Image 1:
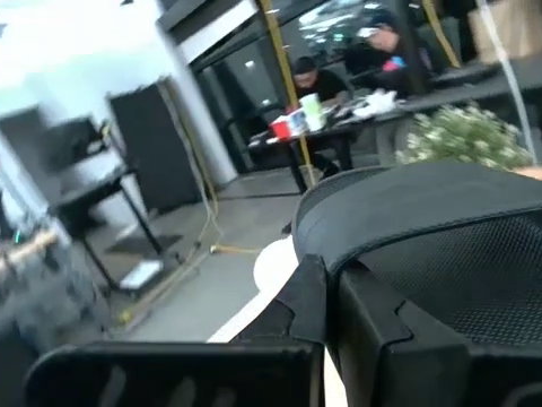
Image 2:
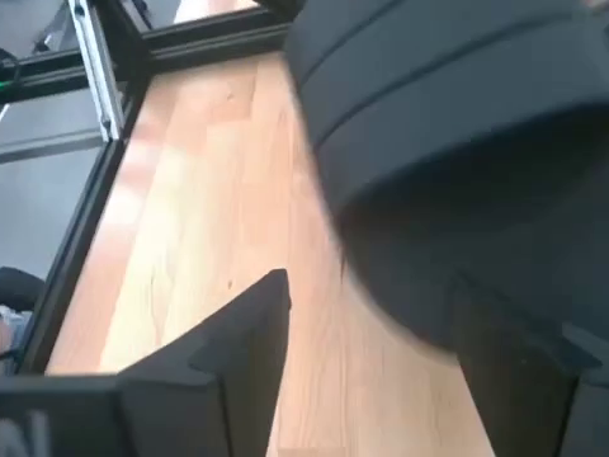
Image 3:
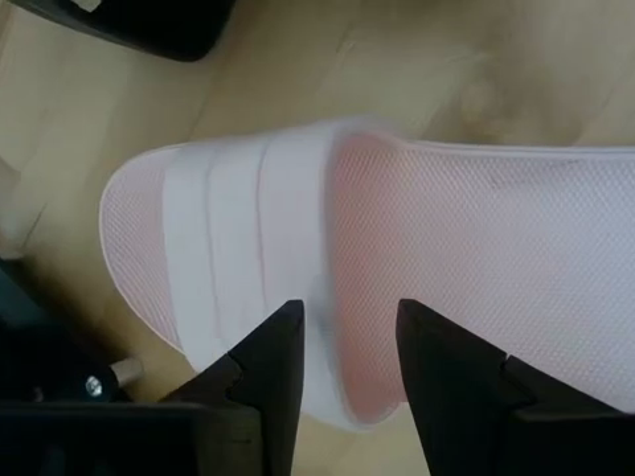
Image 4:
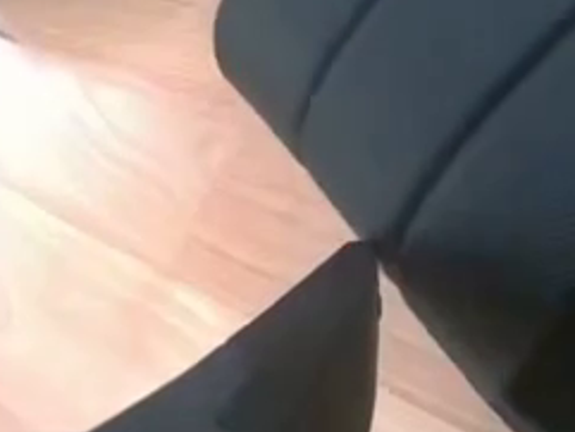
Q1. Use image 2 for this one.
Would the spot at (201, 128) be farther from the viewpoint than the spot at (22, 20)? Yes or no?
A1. No

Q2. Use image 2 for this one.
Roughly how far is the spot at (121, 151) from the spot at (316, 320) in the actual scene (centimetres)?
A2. 30 cm

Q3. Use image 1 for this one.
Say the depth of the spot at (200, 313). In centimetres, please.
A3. 250 cm

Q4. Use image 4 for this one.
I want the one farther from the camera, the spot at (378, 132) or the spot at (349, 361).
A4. The spot at (378, 132)

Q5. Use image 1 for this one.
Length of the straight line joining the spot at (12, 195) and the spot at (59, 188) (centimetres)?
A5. 60 cm

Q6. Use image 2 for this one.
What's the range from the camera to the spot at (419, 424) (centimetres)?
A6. 23 cm

